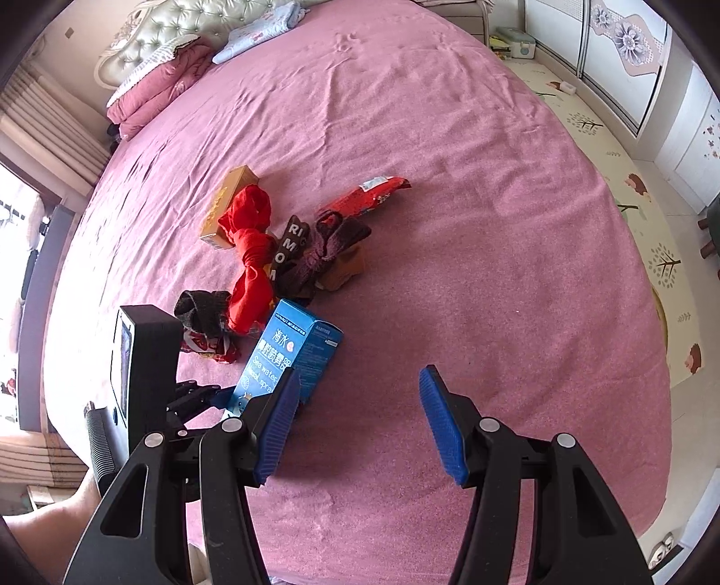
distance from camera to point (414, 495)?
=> ~0.187 m.
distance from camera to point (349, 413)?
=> ~0.228 m.
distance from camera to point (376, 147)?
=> ~0.321 m.
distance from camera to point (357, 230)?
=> ~0.213 m.
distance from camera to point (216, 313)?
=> ~0.258 m.
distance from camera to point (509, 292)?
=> ~0.221 m.
